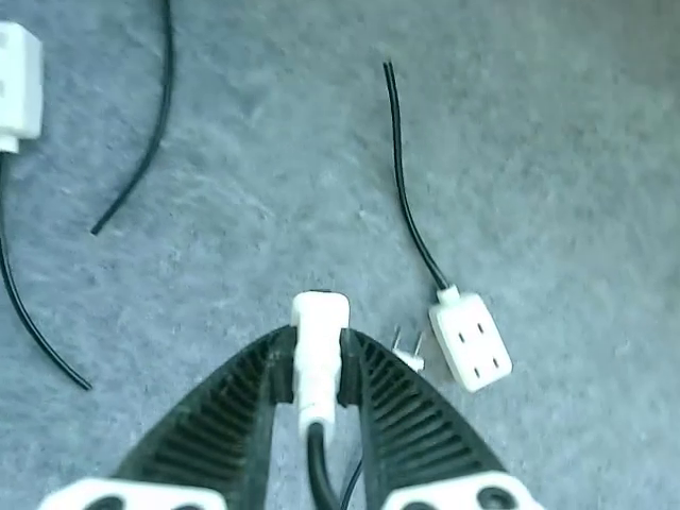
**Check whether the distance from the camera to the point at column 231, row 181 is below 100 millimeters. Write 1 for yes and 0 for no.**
0

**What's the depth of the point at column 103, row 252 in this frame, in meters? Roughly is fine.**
Estimated at 0.24 meters.

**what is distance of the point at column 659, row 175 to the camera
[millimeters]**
Estimated at 302 millimeters.

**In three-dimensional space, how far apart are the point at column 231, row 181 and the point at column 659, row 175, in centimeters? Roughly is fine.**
My estimate is 26 centimeters.

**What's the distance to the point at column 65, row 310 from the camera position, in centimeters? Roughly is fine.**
I'd say 24 centimeters.

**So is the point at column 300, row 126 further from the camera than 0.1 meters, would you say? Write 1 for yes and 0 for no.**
1

